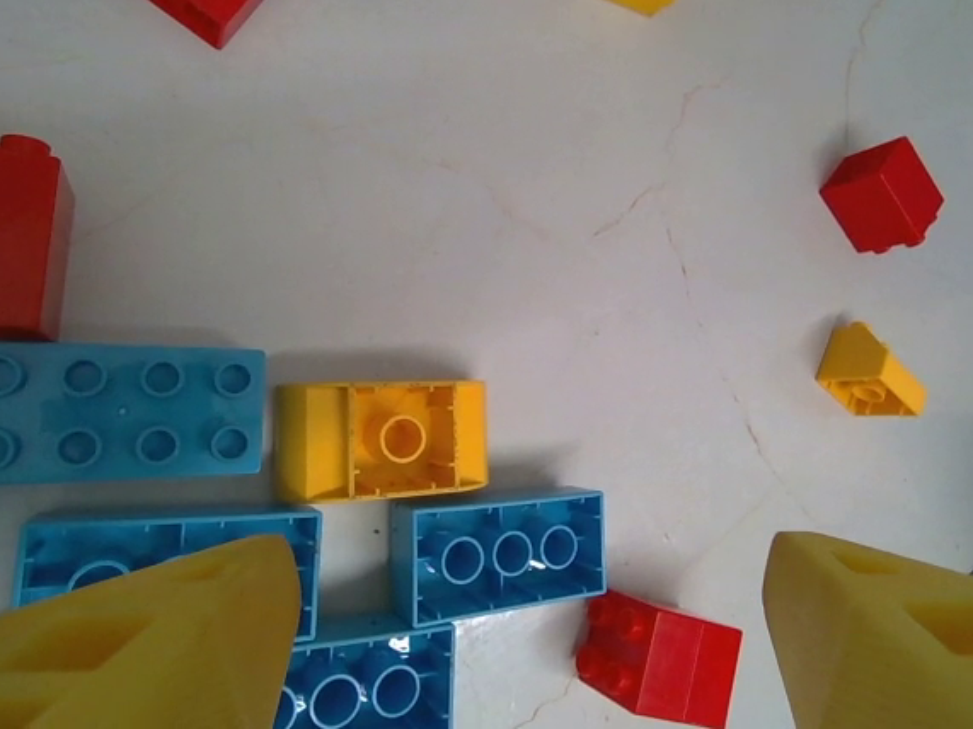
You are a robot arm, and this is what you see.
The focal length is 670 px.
Query: Does the ray from the fingers go within 38mm of the upturned blue lego at (498,556)? Write 1 for yes and 0 for no.
Result: 0
Query: How far to go forward till I'm level with the upturned blue lego at (498,556)?
Result: 82mm
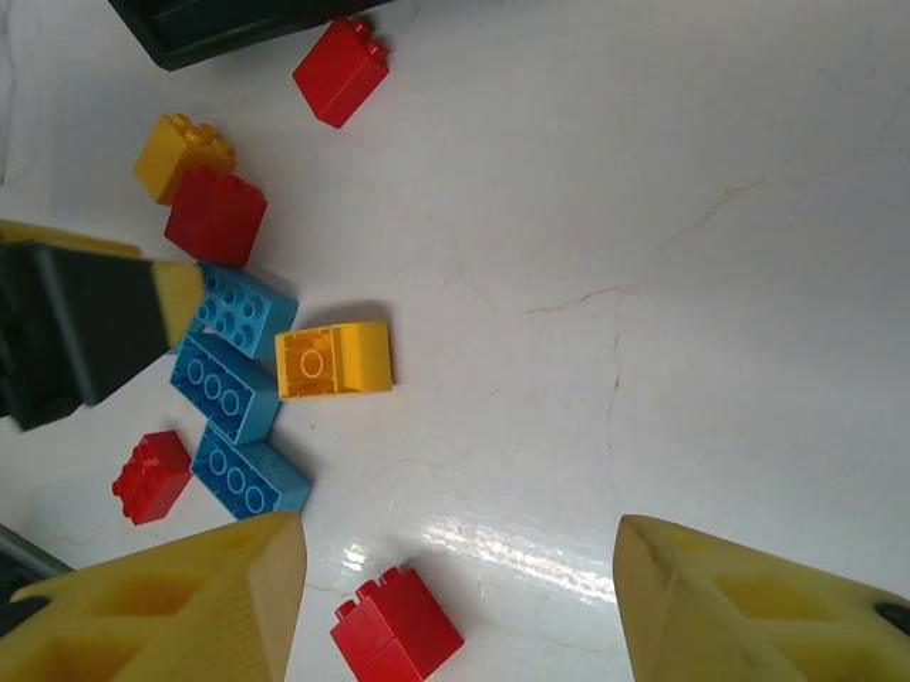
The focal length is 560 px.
Query: Does the ray from the fingers go within 36mm of the yellow curved brick at (336,361)? Write 1 for yes and 0 for no.
Result: 0
Query: How far to go forward till I'm level with the yellow curved brick at (336,361)?
Result: 146mm
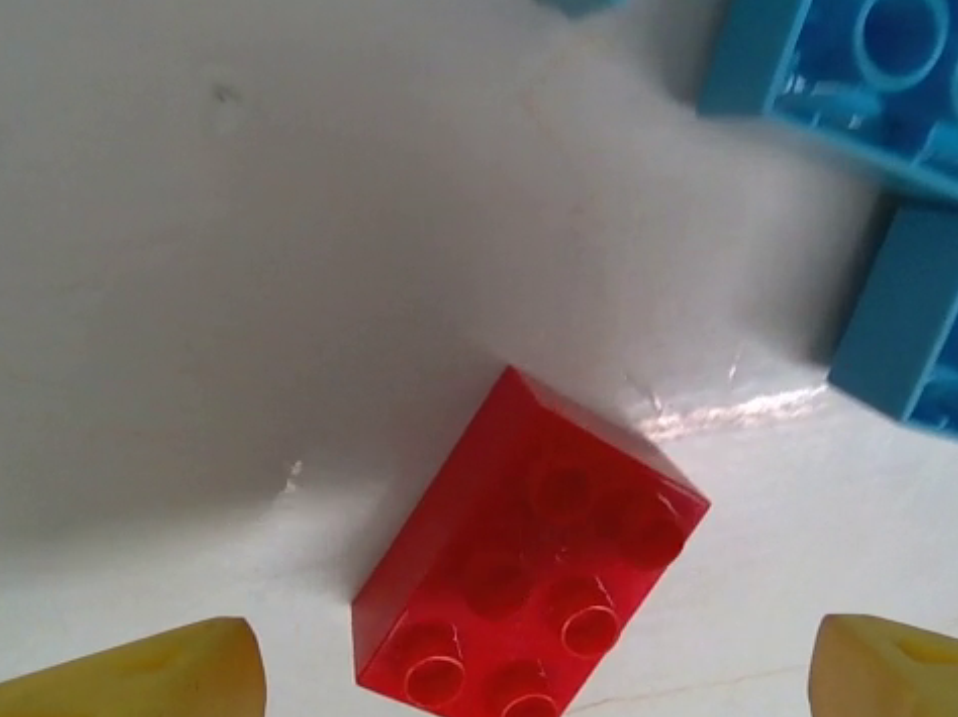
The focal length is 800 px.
Query: How far to go forward till I'm level with the small red studded brick?
Result: 18mm
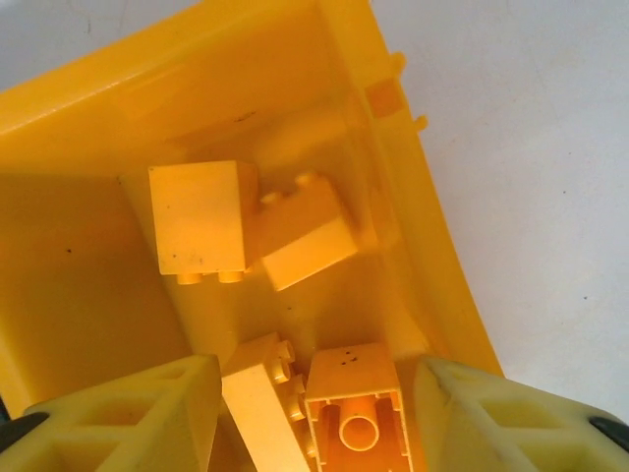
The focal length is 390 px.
Query: How far to go forward till I'm level with the yellow bin at (87,294)?
Result: 34mm
